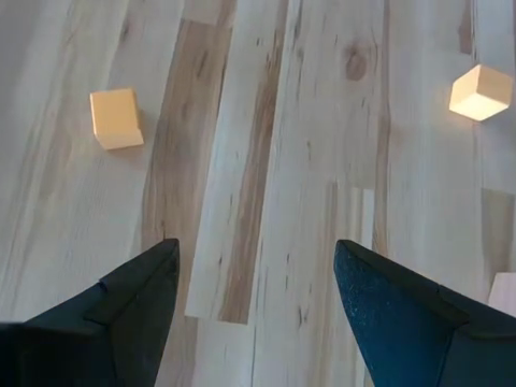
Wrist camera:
> If image x increased to the left instead, would the x of the pale wooden block at [506, 301] minus the x of the small orange block at [113, 103] be positive or negative?
negative
> Were the wrist camera rolled upside down about its lens axis, would the small orange block at [113, 103] show up to the right or left of the pale wooden block at [506, 301]?
right
> If this image were a map with north pointing down, which of the pale wooden block at [506, 301] or the small orange block at [113, 103] would lie further north?
the pale wooden block
